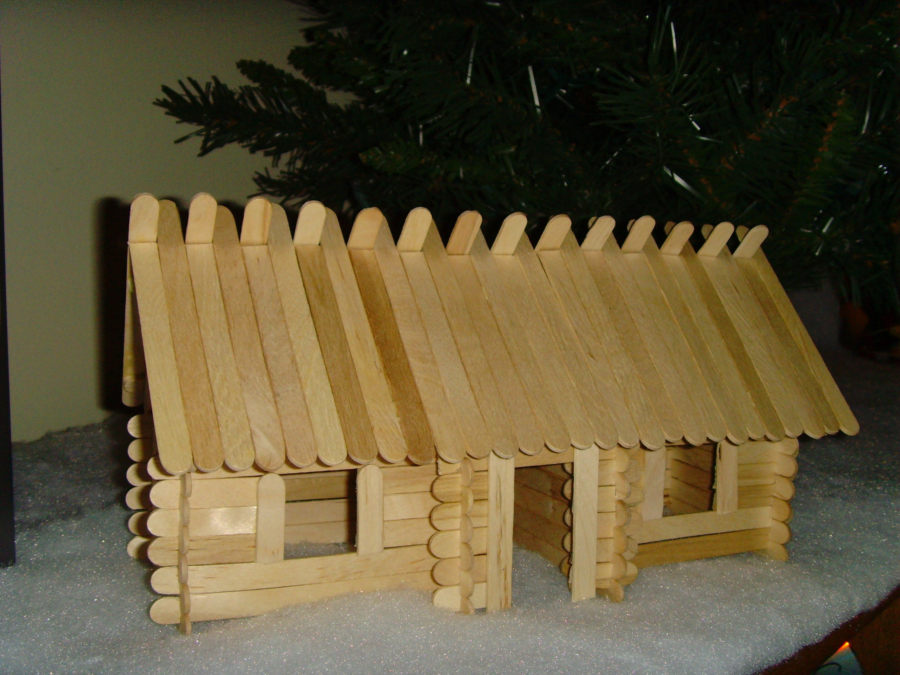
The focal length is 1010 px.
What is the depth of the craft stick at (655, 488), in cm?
42.8
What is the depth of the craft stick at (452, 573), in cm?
34.7
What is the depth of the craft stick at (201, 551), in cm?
33.2
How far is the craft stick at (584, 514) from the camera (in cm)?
36.2
